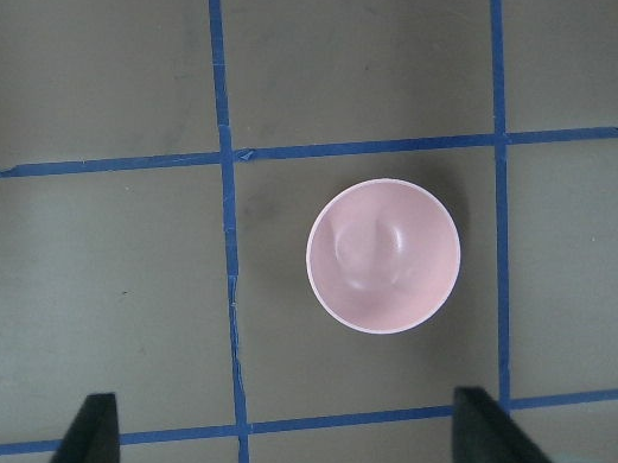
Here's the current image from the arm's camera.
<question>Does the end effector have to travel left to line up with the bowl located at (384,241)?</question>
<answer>no</answer>
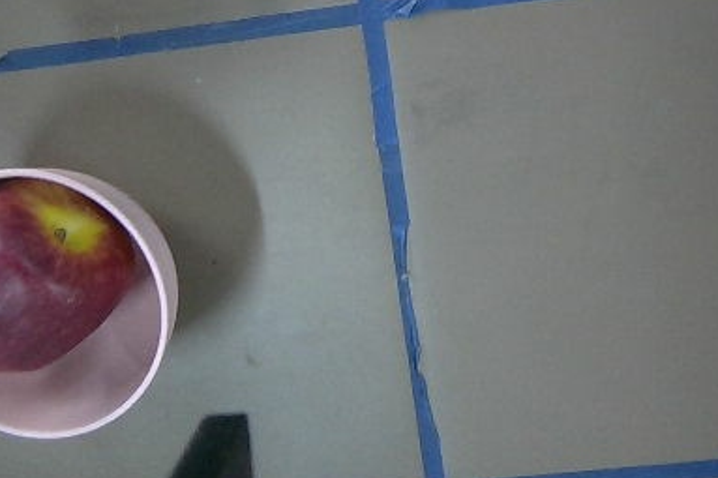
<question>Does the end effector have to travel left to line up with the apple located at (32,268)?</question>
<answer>yes</answer>
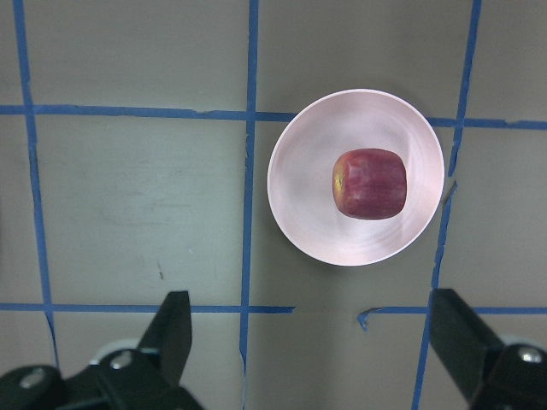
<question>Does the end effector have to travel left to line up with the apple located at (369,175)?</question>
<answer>no</answer>
